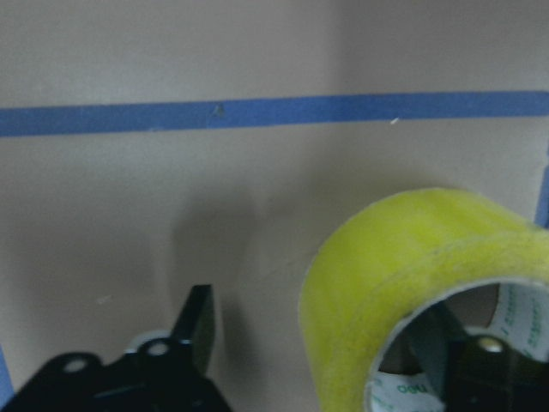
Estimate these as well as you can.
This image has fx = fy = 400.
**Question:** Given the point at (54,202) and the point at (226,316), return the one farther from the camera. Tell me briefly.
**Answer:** the point at (226,316)

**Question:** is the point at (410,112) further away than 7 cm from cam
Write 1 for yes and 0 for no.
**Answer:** 1

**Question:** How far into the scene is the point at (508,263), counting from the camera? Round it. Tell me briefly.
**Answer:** 12 cm or so.

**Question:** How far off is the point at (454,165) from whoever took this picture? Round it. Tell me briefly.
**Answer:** Around 16 cm.

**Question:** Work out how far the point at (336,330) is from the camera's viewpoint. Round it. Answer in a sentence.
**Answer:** Its depth is about 13 cm.

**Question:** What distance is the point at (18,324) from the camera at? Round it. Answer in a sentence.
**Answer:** The camera is 16 cm from the point at (18,324).

